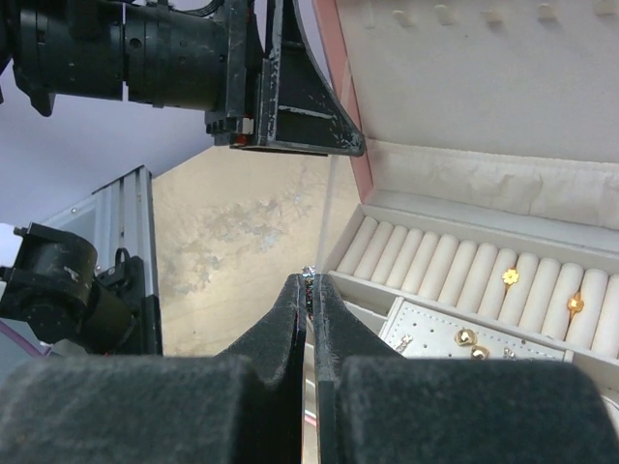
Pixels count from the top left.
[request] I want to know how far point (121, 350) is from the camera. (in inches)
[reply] 17.5 inches
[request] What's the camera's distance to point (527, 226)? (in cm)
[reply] 28.0 centimeters
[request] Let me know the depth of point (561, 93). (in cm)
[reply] 22.1 centimeters
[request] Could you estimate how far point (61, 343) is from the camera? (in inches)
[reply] 16.2 inches
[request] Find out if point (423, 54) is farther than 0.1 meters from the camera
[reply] yep
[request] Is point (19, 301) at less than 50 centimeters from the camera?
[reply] yep
